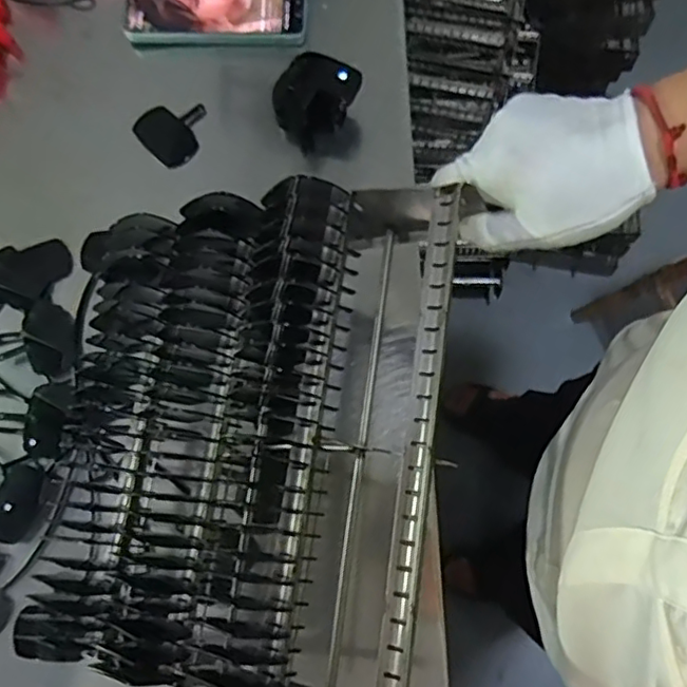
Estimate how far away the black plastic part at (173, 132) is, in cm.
55.0
